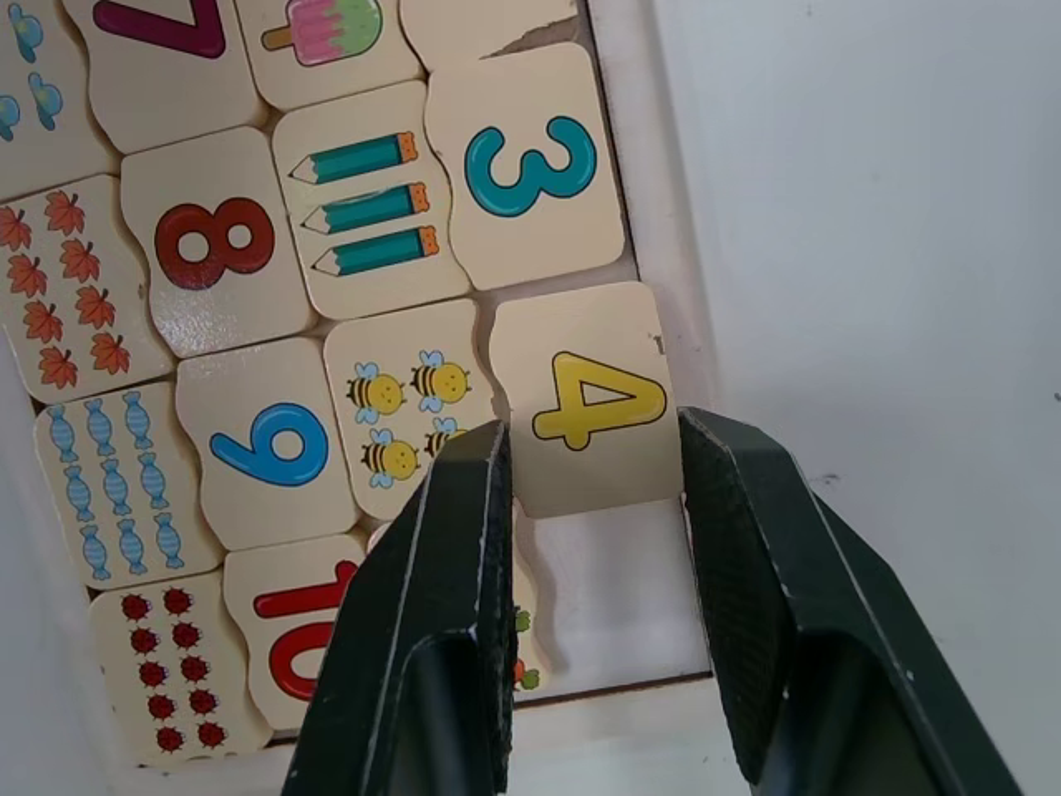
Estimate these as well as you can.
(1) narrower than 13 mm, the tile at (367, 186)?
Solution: no
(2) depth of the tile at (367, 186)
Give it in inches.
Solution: 4.3
